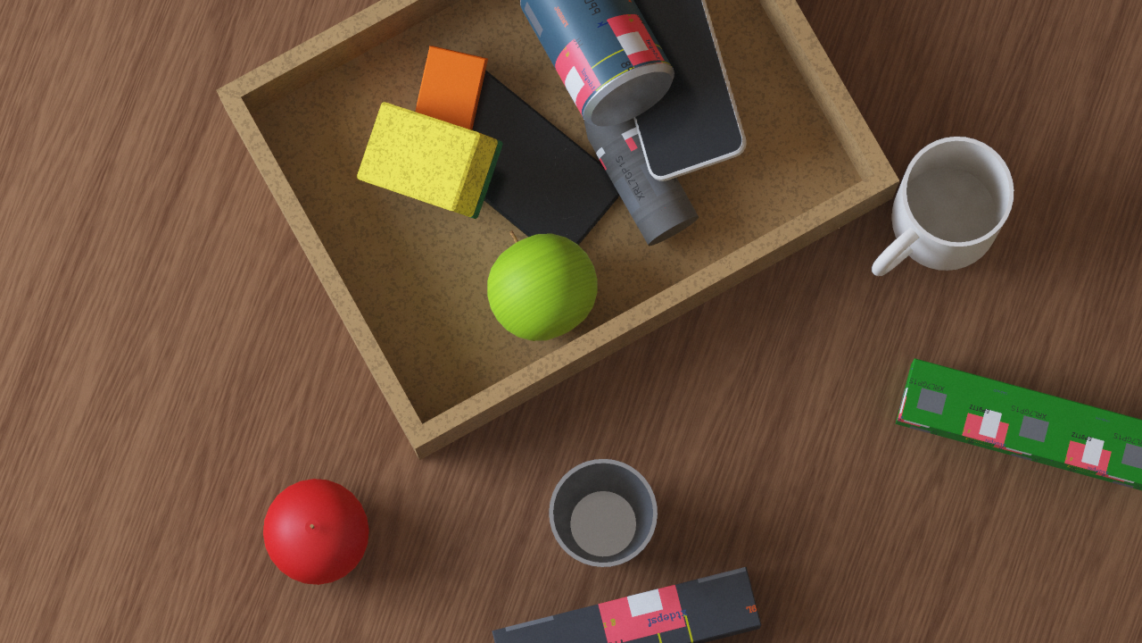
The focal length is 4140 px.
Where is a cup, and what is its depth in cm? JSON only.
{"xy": [603, 513], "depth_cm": 303.4}
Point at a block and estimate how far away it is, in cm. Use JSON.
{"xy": [451, 86], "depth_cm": 303.7}
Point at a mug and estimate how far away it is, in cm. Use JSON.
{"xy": [948, 205], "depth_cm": 306.4}
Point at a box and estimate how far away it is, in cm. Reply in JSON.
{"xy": [652, 615], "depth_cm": 298.8}
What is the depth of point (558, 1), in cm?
299.0
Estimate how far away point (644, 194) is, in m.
3.025
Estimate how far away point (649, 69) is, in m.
2.968
